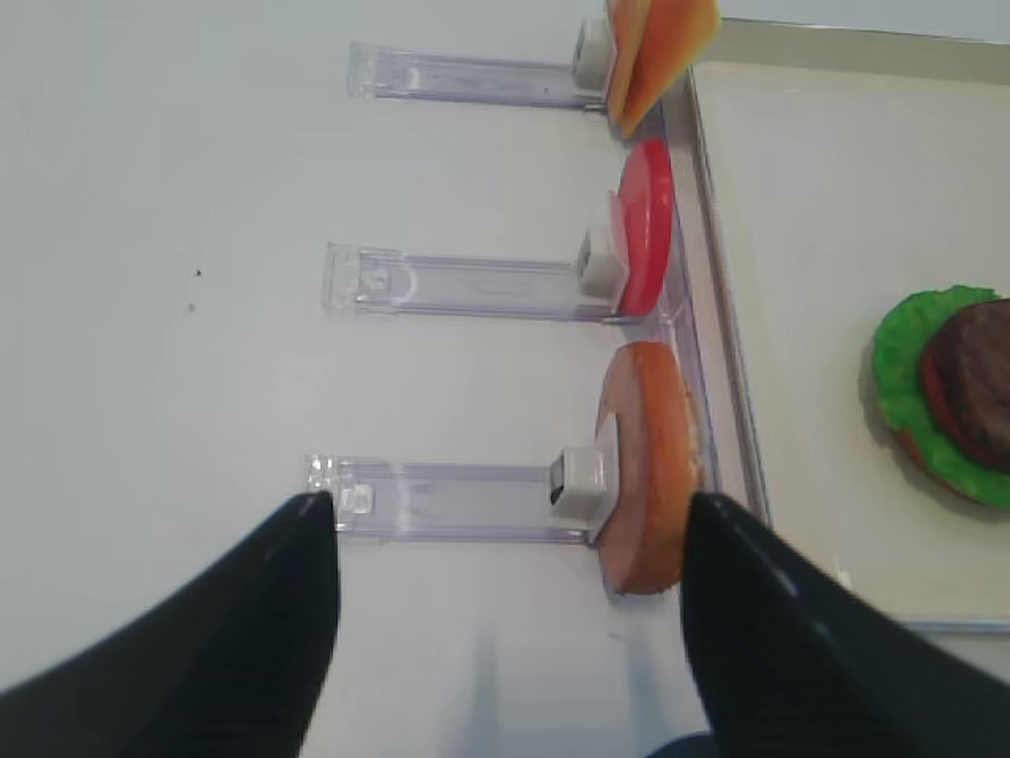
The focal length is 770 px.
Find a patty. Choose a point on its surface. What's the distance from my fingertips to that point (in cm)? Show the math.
Where the fingertips would meet: pixel (513, 523), depth ≈ 12.1 cm
Patty: pixel (966, 359), depth ≈ 35.0 cm
Forward = object depth - fingertip depth = 35.0 - 12.1 = 22.9 cm
Right of the fingertips ≈ 20.5 cm
Down from the fingertips ≈ -2.1 cm
Straight-line distance = sqrt(forward^2 + right^2 + down^2) = sqrt(22.9^2 + 20.5^2 + (-2.1)^2) = 30.8 cm
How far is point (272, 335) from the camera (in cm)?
37.0
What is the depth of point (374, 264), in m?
0.395
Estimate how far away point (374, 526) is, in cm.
32.8
